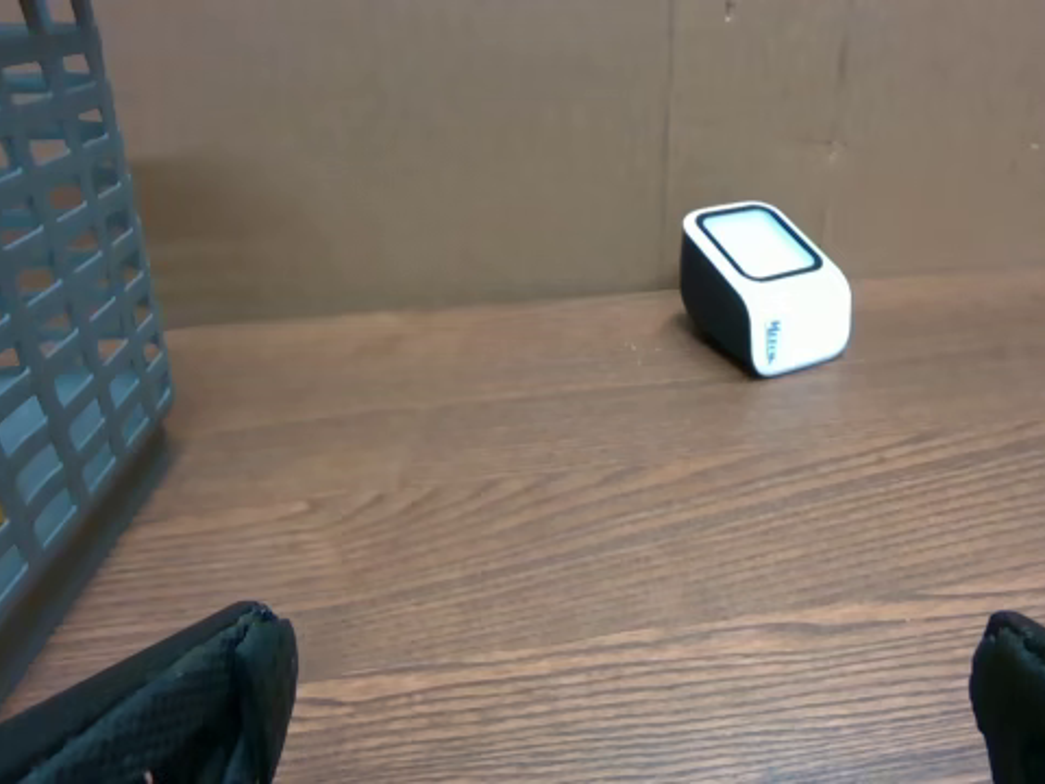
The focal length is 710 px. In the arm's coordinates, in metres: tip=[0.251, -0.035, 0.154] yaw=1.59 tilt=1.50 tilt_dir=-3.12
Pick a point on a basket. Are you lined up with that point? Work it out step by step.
Basket: pixel (46, 369)
Going straight down, the gripper lands: below the picture
Error right in the picture: about -0.236 m
Error up in the picture: about 0.185 m
Picture right, in the arm's axes = (cos(yaw), sin(yaw)) = (cos(1.59), sin(1.59)) = (-0.019, 1.000)
Picture up, in the arm's axes = (-sin(yaw), cos(yaw)) = (-1.000, -0.019)
Move = error right * picture right + error up * picture up = -0.236 * (-0.019, 1.000) + 0.185 * (-1.000, -0.019) = (-0.181, -0.240) m
New position = tip + move = (0.251, -0.035) + (-0.181, -0.240) = (0.070, -0.275) m
Distance to move = sqrt((-0.181)^2 + (-0.240)^2) = 0.301 m
Lined up (within 0.02 m)? 0.301 >= 0.02, so no
